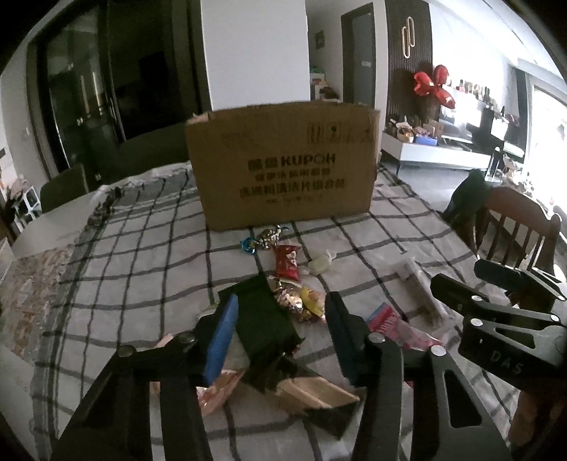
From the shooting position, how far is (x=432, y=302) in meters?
0.173

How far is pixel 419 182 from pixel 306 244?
7.460 ft

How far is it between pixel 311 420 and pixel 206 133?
10.83 inches

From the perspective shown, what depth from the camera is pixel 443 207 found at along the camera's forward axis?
61.53 inches

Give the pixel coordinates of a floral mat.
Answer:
[32, 284]

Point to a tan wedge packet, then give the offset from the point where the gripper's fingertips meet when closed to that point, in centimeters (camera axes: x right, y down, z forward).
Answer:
(315, 390), offset (2.5, 7.0, -0.5)

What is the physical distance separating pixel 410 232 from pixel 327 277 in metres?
0.149

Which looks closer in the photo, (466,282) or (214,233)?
(466,282)

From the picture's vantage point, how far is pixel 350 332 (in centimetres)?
8.0

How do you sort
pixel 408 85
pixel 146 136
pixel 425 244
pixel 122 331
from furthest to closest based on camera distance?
1. pixel 408 85
2. pixel 146 136
3. pixel 425 244
4. pixel 122 331

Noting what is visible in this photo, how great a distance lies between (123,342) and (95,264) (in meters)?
0.177

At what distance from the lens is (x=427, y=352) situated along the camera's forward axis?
0.064 meters

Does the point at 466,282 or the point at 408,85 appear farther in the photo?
the point at 408,85

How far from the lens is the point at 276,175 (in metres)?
0.244

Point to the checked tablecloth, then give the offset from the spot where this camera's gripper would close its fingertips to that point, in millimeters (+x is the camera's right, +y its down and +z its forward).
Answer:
(142,269), offset (-186, 3, 118)

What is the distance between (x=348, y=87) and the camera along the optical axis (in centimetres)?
258.3

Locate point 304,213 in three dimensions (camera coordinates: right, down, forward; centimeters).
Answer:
(3.0, -3.6, 28.6)

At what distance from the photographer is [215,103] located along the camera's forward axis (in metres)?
1.038

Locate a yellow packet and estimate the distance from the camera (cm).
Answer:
(308,301), 18.7 cm

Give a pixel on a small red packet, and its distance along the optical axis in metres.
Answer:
(286,261), 0.225 metres

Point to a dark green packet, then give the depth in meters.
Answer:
(262,319), 0.186 meters

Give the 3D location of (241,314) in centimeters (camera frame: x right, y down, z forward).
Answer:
(-3.7, 6.8, 19.2)

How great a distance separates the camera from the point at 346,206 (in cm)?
28.4
